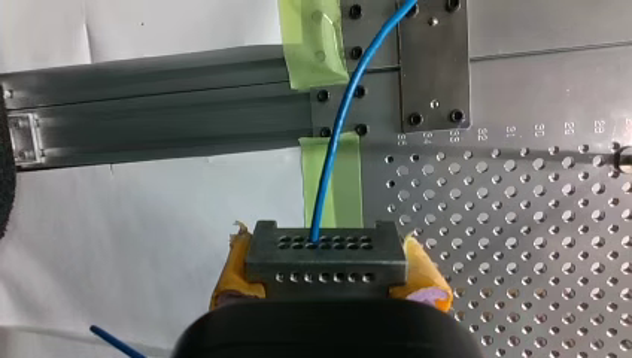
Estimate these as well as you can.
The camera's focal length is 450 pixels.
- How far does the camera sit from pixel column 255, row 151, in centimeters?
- 39.1 cm
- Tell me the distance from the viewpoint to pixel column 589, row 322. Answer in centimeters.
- 34.5 cm
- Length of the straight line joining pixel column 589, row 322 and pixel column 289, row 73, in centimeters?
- 30.5 cm
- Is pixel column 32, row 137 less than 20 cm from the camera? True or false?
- false
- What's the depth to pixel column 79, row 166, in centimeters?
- 43.9 cm
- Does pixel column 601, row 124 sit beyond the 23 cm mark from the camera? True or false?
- true
